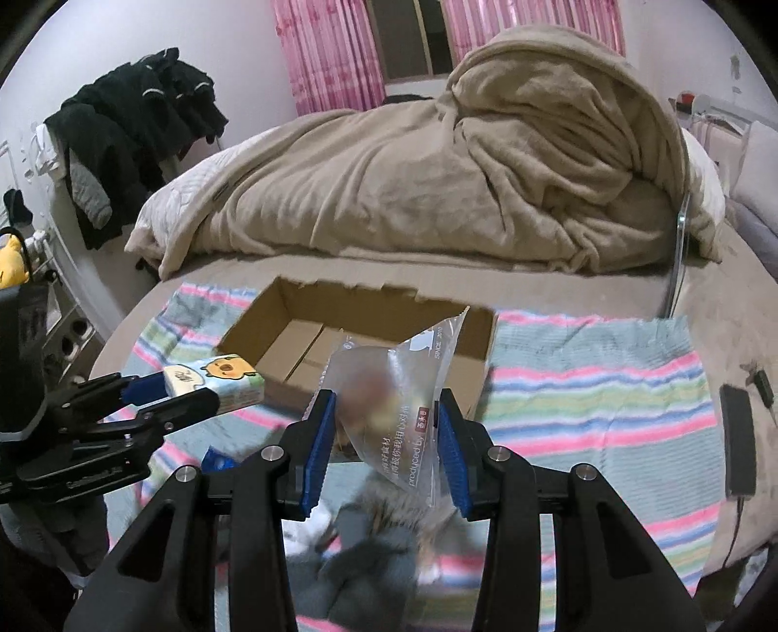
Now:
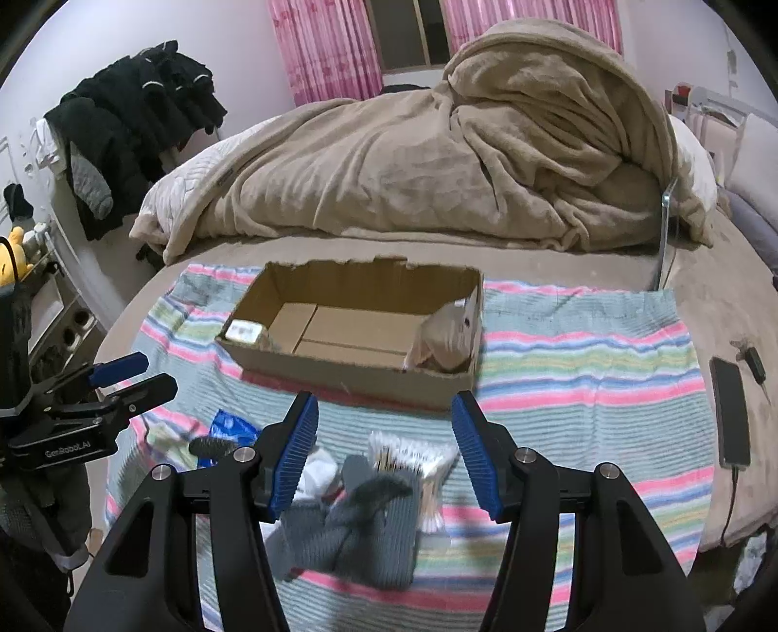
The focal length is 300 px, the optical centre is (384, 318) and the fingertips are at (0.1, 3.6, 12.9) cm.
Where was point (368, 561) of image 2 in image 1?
[364, 612]
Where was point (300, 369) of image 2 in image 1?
[292, 401]
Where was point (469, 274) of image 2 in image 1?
[481, 314]
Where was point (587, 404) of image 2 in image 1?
[597, 448]
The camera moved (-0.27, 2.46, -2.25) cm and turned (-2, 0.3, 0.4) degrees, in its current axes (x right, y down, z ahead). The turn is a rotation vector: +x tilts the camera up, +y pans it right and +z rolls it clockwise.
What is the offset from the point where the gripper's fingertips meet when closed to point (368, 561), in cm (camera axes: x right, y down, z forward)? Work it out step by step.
Same point in image 1: (364, 612)
Lens distortion: too large to triangulate
Estimated depth ≈ 14.9 cm
Right of the camera ≈ -1.1 cm
Down from the camera ≈ 16.0 cm
From the fingertips = (right, down, depth) − fingertips = (-1.1, 16.0, 14.9) − (0.1, 3.6, 12.9) = (-1.2, 12.4, 2.0) cm
Between the fingers? no
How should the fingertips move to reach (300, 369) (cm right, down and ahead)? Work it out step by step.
Same point in image 1: (292, 401)
Lens distortion: too large to triangulate
Estimated depth ≈ 26.1 cm
Right of the camera ≈ -7.6 cm
Down from the camera ≈ 4.6 cm
From the fingertips = (right, down, depth) − fingertips = (-7.6, 4.6, 26.1) − (0.1, 3.6, 12.9) = (-7.7, 1.0, 13.2) cm
Between the fingers? no
